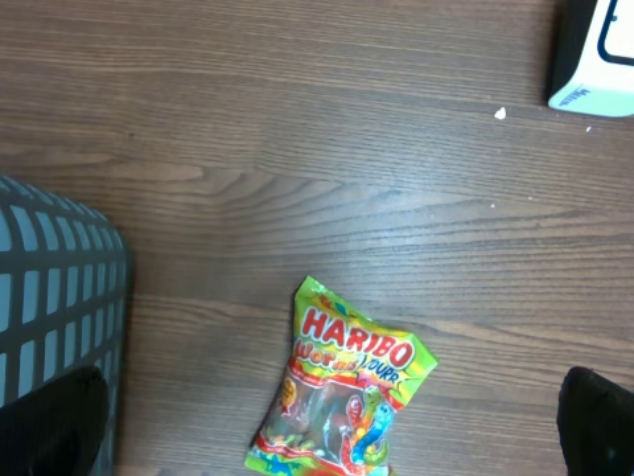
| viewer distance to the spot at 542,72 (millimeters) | 409 |
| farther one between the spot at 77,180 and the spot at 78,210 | spot at 77,180 |
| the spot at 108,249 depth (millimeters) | 326 |
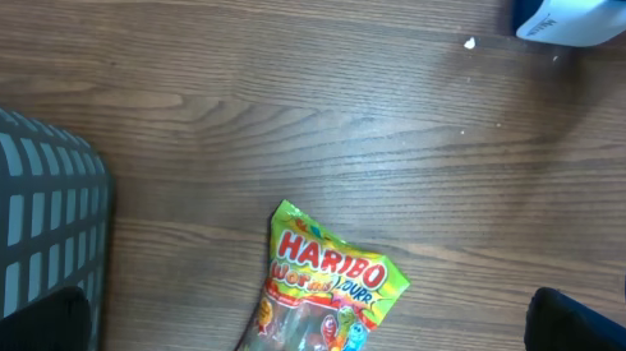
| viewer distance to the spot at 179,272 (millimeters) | 404 |
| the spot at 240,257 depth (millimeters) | 407 |
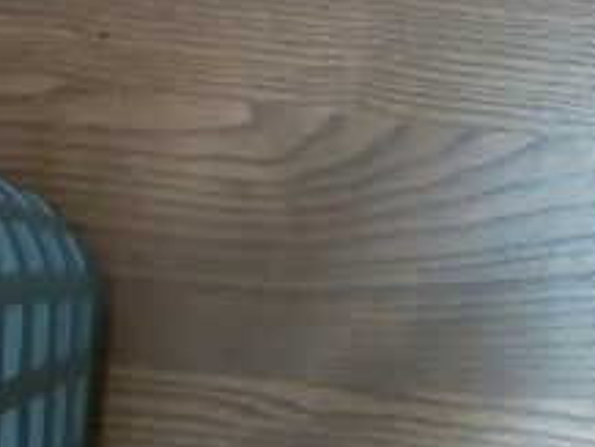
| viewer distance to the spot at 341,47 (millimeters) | 414 |
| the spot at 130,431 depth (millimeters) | 429 |
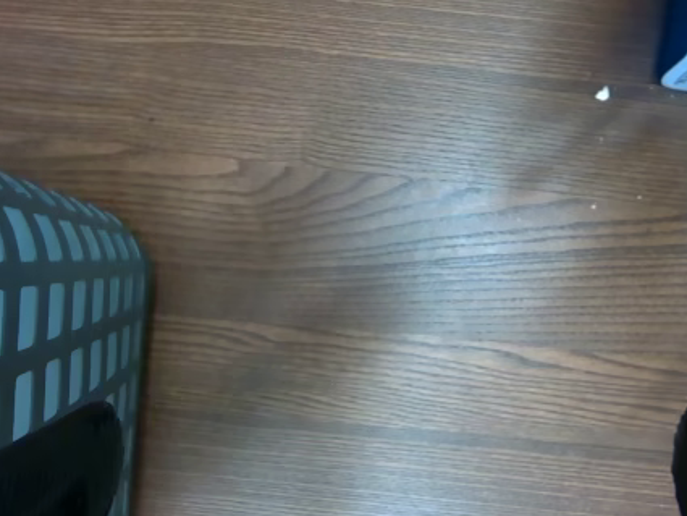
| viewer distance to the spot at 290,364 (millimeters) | 413 |
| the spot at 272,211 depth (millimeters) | 411 |
